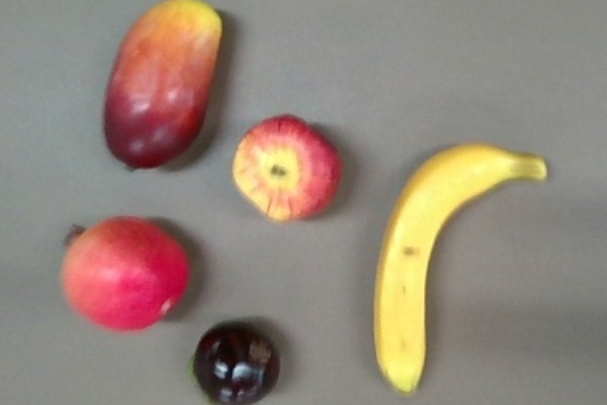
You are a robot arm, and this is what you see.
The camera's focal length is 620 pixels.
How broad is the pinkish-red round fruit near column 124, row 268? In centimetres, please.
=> 7.9 centimetres.
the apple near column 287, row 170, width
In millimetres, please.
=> 69 millimetres.
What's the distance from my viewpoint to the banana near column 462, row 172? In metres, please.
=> 0.417 metres.
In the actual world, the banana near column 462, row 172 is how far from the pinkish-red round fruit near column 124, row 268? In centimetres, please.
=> 23.0 centimetres.
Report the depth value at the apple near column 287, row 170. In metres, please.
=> 0.394 metres.
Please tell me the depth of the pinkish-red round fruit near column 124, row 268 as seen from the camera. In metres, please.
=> 0.401 metres.
